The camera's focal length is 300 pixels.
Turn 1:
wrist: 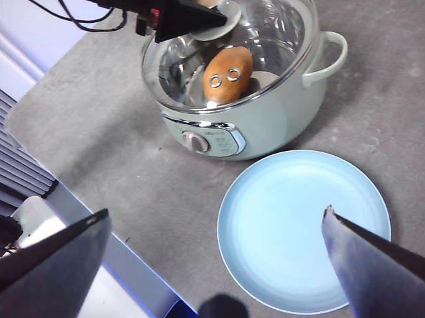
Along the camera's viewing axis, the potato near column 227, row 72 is 41.7 centimetres out.
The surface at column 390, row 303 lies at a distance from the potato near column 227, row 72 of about 36.7 centimetres.
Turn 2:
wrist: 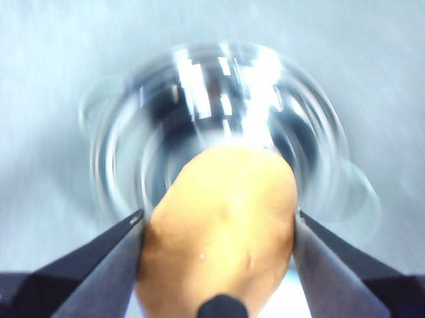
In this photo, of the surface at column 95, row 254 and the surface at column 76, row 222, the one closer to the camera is the surface at column 95, row 254.
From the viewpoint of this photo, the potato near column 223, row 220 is 10.0 centimetres away.
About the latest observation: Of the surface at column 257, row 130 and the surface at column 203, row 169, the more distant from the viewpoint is the surface at column 257, row 130.
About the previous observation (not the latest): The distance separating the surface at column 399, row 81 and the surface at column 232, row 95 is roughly 23.9 centimetres.
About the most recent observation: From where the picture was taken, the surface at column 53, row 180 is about 42.7 centimetres away.
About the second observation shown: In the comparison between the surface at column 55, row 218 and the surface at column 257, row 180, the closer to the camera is the surface at column 257, row 180.
